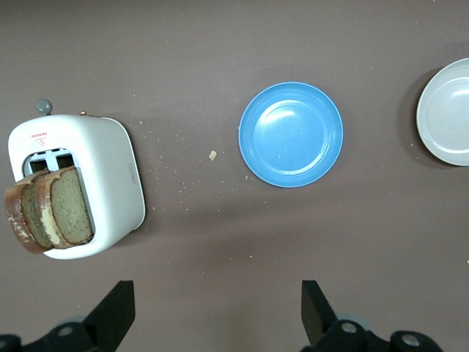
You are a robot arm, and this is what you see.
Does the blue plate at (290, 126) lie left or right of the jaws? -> right
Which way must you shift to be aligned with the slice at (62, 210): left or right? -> left
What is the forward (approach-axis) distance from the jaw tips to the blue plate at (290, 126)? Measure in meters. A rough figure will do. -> ~0.40 m
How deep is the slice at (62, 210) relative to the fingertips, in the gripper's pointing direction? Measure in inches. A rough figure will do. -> ~8 in
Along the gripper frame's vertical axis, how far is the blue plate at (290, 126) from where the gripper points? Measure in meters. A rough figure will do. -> 0.13 m up
